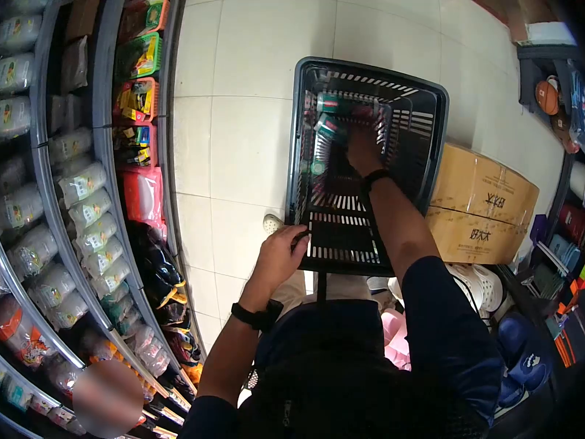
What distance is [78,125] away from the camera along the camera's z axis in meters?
0.541

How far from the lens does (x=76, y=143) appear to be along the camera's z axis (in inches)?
21.94

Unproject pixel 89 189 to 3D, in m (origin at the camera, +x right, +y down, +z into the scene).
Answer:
(-0.808, -0.109, 0.620)

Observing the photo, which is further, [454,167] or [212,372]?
[454,167]

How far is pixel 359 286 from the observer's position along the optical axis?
0.570 metres

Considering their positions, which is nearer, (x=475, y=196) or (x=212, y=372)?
(x=212, y=372)

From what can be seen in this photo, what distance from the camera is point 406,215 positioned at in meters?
0.364

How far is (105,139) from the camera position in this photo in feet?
2.120

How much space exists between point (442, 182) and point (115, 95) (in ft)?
4.595

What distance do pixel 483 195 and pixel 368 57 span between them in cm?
81.7

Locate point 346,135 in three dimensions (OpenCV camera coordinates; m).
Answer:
(0.150, -0.225, 0.567)

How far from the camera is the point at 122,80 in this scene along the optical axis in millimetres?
727

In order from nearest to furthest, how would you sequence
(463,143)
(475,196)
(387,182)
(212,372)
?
(212,372) < (387,182) < (475,196) < (463,143)

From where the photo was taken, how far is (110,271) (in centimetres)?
80.0

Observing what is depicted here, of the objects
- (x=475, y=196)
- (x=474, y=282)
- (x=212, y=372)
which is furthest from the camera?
(x=474, y=282)

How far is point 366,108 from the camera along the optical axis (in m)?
0.529

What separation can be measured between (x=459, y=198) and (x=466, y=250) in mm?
190

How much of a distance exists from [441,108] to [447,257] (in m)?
0.408

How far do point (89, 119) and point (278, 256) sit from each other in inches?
37.65

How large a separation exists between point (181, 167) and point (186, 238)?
51.5cm

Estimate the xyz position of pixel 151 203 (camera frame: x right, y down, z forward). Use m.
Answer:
(-0.796, -0.082, 1.092)

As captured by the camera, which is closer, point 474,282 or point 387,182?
point 387,182

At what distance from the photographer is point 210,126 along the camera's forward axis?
109.9cm
